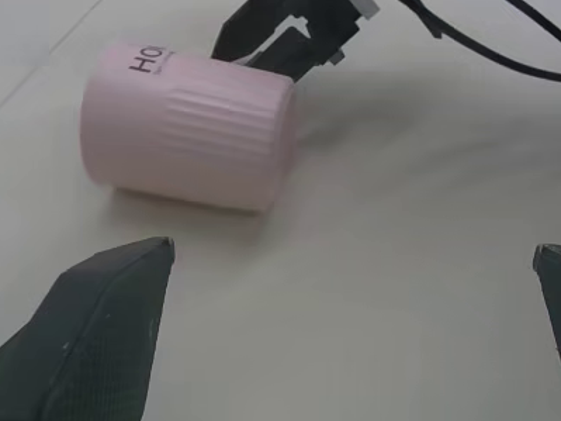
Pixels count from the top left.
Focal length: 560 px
1. Guess how far pixel (x=412, y=195) is from the lens. Answer in centimetres. A rough figure will do.
32
2. From the viewpoint of this shot, is pixel (x=398, y=159) under 60 cm away?
yes
3. Estimate the camera's range to pixel (x=149, y=332). Answer in centimetres. A rough figure will do.
9
4. From the camera, how far is pixel (x=72, y=192) (centimetres)? A rough figure will do.
33
